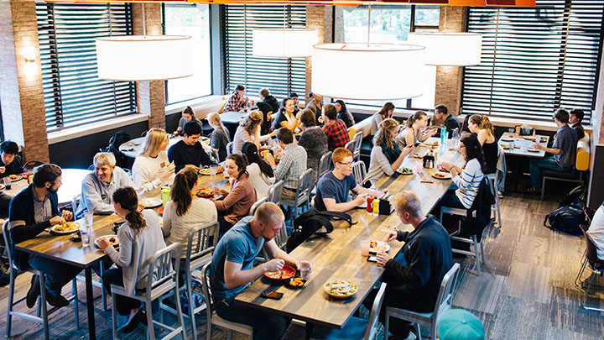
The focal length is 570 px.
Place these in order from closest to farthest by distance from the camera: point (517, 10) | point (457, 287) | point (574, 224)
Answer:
point (457, 287)
point (574, 224)
point (517, 10)

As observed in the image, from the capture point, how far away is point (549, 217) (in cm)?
787

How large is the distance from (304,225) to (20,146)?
5322 millimetres

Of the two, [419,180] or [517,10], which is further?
[517,10]

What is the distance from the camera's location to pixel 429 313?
4449 millimetres

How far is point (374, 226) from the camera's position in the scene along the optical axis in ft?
17.1

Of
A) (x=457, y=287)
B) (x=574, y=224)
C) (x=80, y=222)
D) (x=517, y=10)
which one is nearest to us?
(x=80, y=222)

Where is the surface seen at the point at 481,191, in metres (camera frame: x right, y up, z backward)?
(1.94, -0.24, -6.21)

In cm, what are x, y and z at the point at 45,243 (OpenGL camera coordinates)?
(-212, -60, -474)

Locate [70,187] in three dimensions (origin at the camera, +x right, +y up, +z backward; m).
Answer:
(-2.72, -0.21, -6.74)

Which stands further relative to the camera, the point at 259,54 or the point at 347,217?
the point at 259,54

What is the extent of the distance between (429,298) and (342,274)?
28.9 inches

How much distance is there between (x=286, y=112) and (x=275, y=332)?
6167 millimetres

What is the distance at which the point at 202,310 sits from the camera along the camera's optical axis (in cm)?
548

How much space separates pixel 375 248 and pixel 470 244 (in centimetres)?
275

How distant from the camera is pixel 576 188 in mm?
8609

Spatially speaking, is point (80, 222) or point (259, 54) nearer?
point (80, 222)

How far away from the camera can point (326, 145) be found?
7789 mm

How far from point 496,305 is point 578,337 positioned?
0.81 metres

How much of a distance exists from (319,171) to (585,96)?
555 cm

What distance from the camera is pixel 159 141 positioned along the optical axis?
20.4 ft

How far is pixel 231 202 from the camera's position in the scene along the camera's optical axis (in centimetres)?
566

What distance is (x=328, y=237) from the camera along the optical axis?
494 cm
